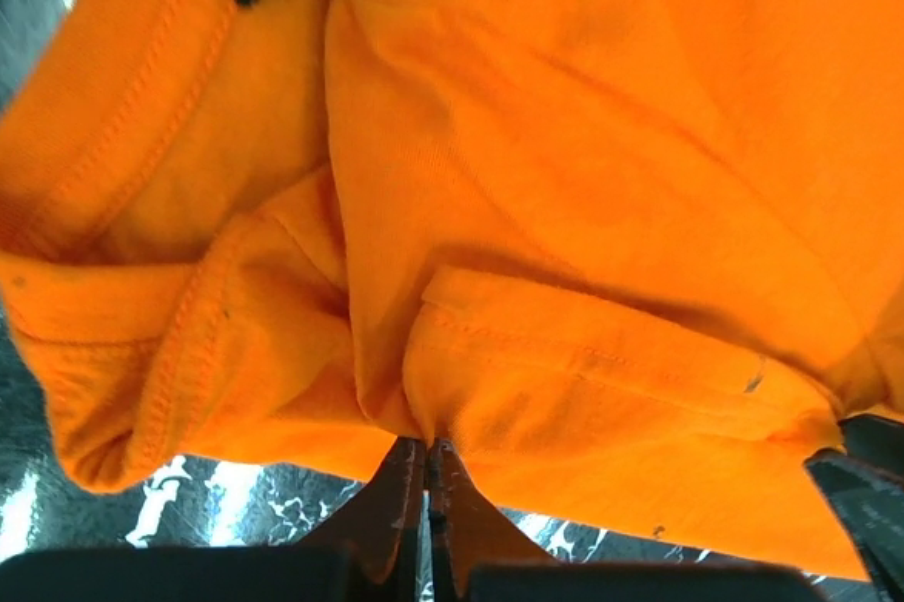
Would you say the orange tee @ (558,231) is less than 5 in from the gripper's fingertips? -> yes
